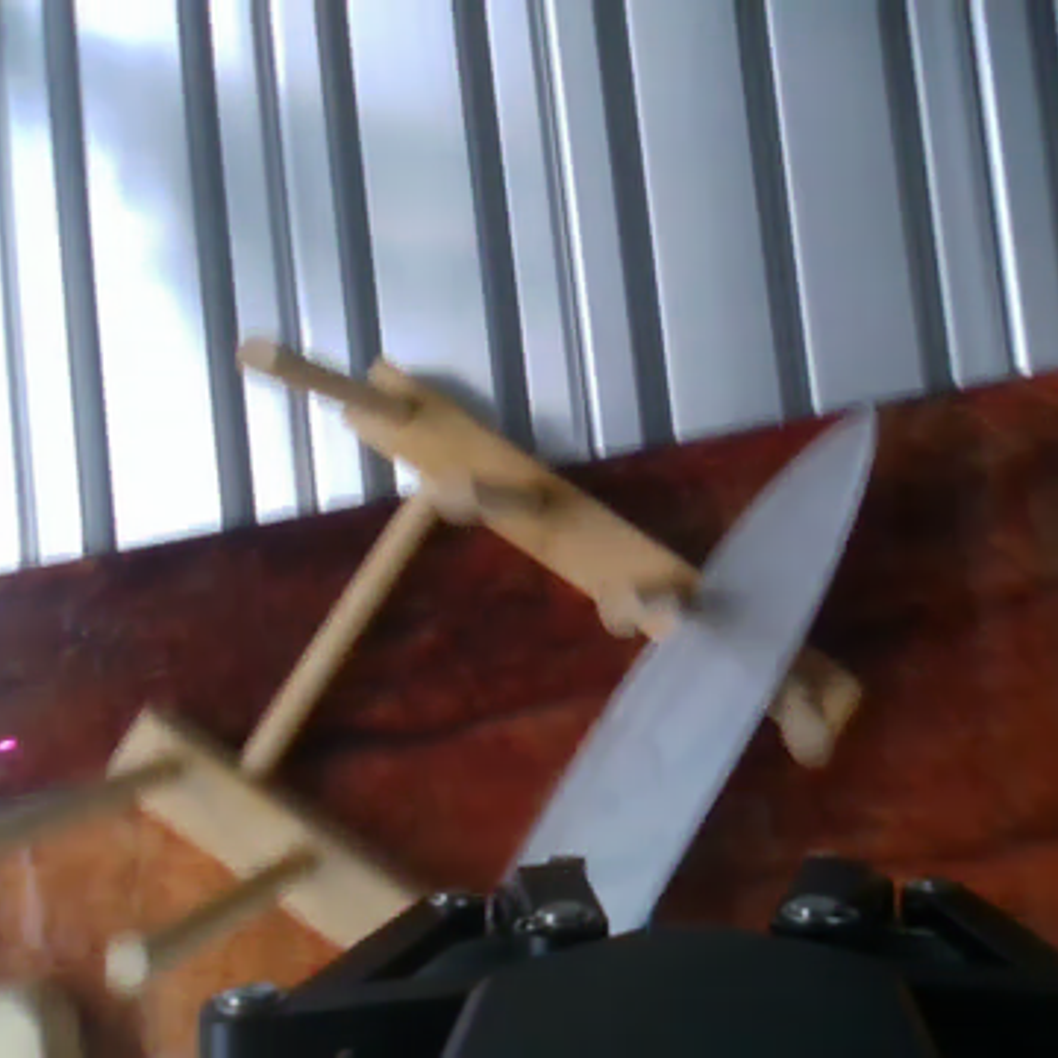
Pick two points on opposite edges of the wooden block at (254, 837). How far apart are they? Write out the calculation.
Real size ≈ 2.4 cm
Opposite edges: (232, 870), (283, 798)
Size in the image = √((283 - 232)² + (870 - 798)²) = 88 px
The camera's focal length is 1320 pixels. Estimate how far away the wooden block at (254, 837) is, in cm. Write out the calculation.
Depth = focal length · real size / size in the image = 1320 · 2.4 / 88 = 36.0 cm
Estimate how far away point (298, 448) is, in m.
0.376
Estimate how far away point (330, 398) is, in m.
0.313
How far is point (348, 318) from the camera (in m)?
0.379
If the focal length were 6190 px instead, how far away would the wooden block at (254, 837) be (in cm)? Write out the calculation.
Depth = focal length · real size / size in the image = 6190 · 2.4 / 88 = 168.8 cm
